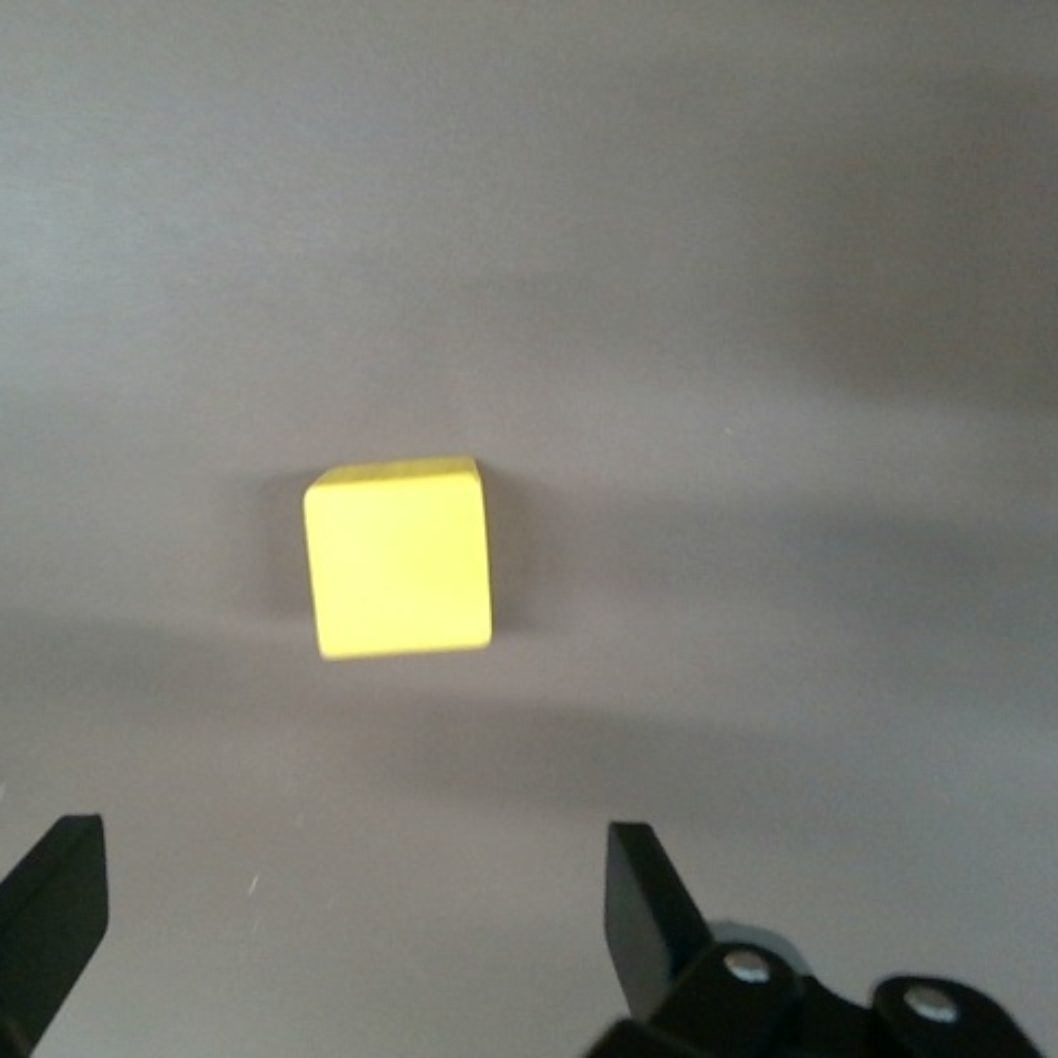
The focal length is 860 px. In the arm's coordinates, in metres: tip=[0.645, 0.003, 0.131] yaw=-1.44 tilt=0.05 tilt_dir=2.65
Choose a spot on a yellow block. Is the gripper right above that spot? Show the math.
Yellow block: pixel (395, 558)
Spot straight below the gripper: (396, 644)
Error right in the picture ~ 0.003 m
Error up in the picture ~ 0.040 m
Picture right, in the arm's axes = (cos(yaw), sin(yaw)) = (cos(-1.44), sin(-1.44)) = (0.130, -0.991)
Picture up, in the arm's axes = (-sin(yaw), cos(yaw)) = (0.991, 0.130)
Move = error right * picture right + error up * picture up = 0.003 * (0.130, -0.991) + 0.040 * (0.991, 0.130) = (0.040, 0.002) m
Target = tip + move = (0.645, 0.003) + (0.040, 0.002) = (0.685, 0.005) m
Length of the move = sqrt(0.040**2 + 0.002**2) = 0.040 m
Lined up (within 0.02 m)? 0.040 >= 0.02, so no
